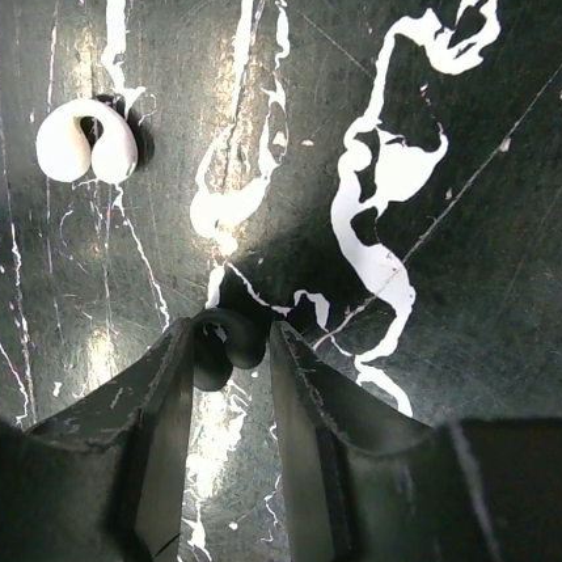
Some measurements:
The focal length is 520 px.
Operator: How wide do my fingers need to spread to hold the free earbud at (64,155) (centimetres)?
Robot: 2.7
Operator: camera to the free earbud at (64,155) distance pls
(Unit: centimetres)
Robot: 14.1
